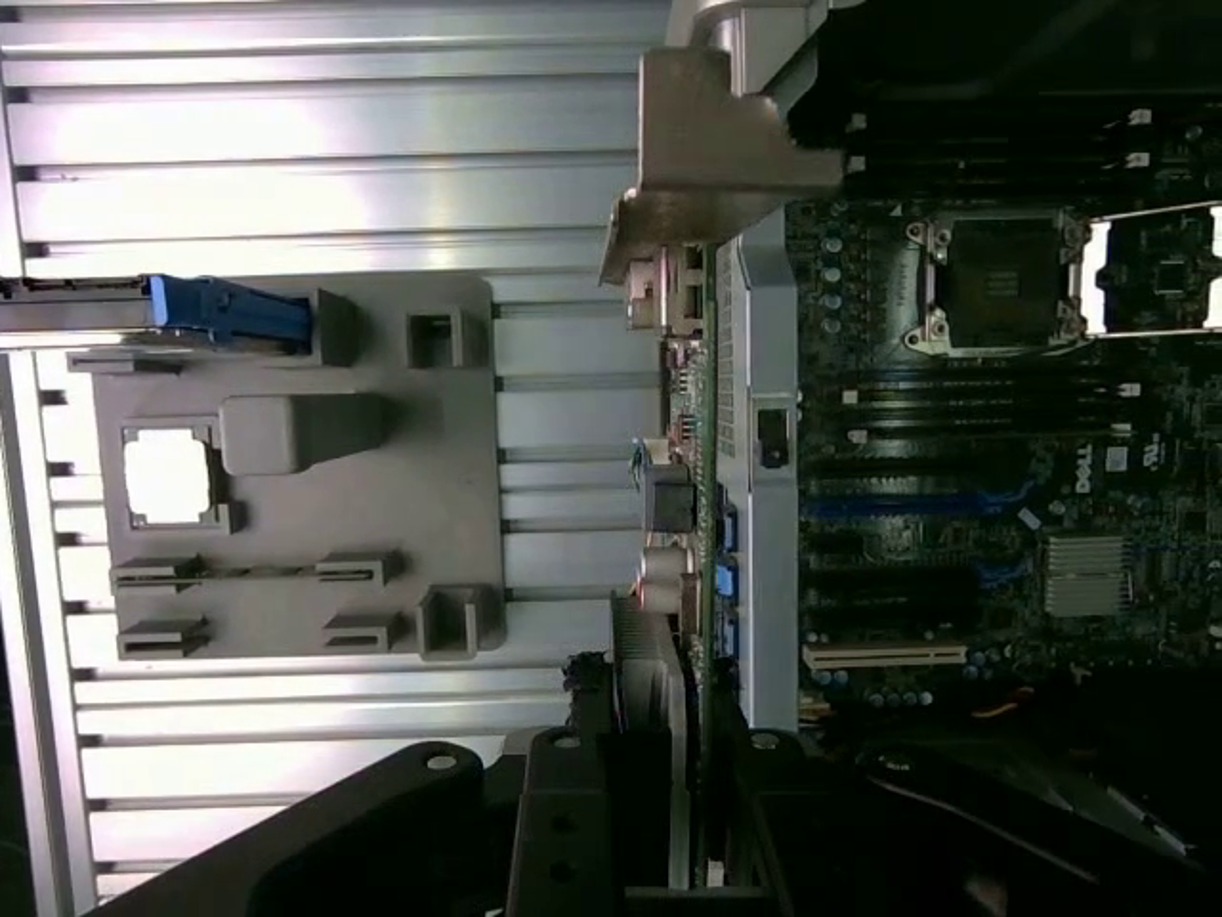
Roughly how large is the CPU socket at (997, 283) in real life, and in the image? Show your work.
Physical size ~ 8.2 cm
Edge pixels: (923, 283), (1079, 283)
Size in the image = 1079 - 923 = 156 px
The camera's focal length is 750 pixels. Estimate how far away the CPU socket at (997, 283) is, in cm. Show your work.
Depth = focal length * physical size / size in the image = 750 * 8.2 / 156 = 39.4 cm
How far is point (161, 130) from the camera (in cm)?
39.9
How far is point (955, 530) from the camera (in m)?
0.41
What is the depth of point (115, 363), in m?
0.37
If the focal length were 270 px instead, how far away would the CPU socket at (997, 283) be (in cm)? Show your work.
Depth = focal length * physical size / size in the image = 270 * 8.2 / 156 = 14.2 cm
